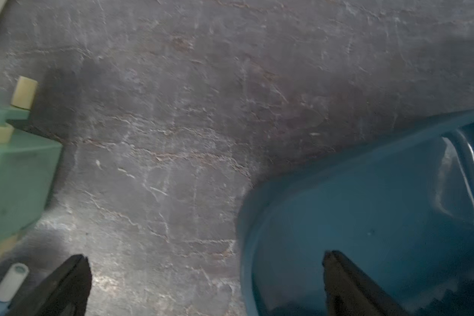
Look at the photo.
Query: In photo terms, if a rope tied to the dark blue tub at (x=444, y=205) is pulled rightwards, does the dark blue tub at (x=444, y=205) move away from the centre or toward the centre?
Result: Away from the centre
Query: After flipping this image so top swaps with bottom, is the dark blue tub at (x=444, y=205) on the right or left?
Result: Right
